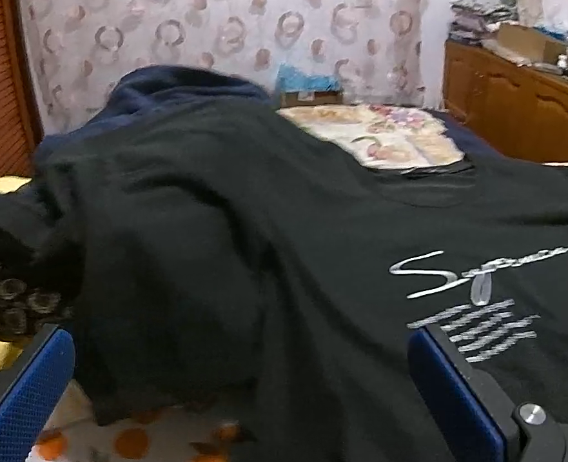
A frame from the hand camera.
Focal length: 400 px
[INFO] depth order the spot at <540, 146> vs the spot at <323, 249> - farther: The spot at <540, 146>.
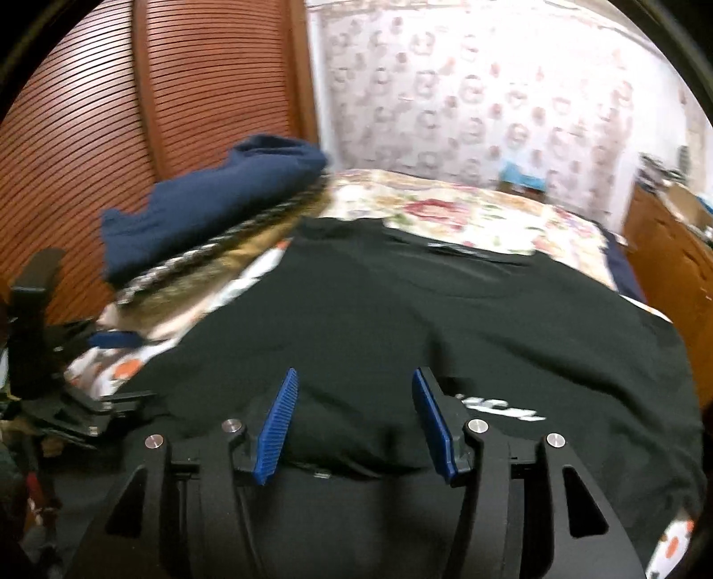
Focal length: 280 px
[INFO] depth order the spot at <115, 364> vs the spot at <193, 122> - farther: The spot at <193, 122>.
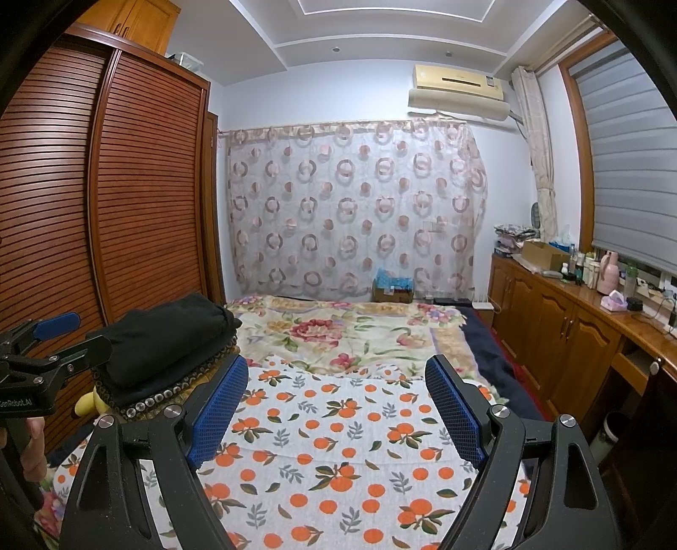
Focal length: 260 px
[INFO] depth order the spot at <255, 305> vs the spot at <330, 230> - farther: The spot at <330, 230>.
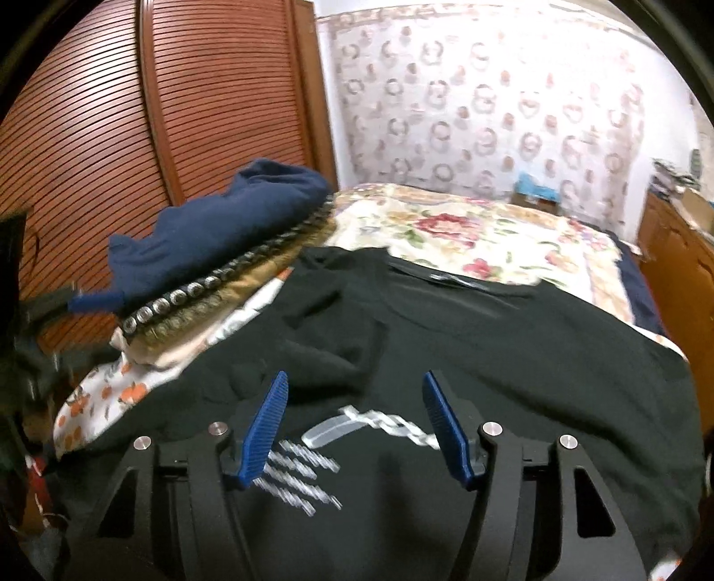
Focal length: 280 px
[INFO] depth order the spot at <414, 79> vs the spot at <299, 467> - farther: The spot at <414, 79>.
